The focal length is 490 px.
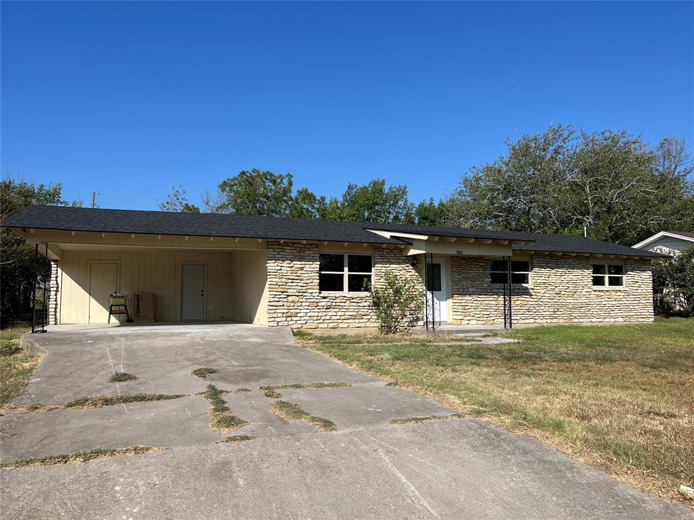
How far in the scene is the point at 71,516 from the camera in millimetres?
2992

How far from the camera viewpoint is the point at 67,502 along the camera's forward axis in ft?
10.4

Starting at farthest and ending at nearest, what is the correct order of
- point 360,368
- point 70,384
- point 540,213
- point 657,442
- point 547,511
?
point 540,213
point 360,368
point 70,384
point 657,442
point 547,511

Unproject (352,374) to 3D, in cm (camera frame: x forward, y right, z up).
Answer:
(768, 9, -182)

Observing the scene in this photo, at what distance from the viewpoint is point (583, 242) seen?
20344mm

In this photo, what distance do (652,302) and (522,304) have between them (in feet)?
20.2

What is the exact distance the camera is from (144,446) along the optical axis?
4.18 meters

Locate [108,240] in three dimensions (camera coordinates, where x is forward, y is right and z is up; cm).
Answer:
(1272, -626, 52)

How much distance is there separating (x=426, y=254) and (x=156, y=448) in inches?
469

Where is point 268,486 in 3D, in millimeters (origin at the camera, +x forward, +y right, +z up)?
(3455, -562, -1615)

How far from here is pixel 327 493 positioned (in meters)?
3.38

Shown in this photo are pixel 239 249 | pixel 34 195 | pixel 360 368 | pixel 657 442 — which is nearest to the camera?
pixel 657 442

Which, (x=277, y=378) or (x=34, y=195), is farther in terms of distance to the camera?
(x=34, y=195)

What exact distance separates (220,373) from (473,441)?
14.5 feet

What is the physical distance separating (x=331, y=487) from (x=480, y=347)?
8547 mm

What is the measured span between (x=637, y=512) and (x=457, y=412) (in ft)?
7.56

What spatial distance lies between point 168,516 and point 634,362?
358 inches

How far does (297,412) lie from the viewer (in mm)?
5281

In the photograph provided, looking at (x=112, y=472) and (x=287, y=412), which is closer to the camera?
(x=112, y=472)

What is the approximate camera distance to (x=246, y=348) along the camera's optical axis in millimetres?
10133

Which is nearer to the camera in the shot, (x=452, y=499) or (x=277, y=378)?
(x=452, y=499)

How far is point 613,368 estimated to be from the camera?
28.0ft

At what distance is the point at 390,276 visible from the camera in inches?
581
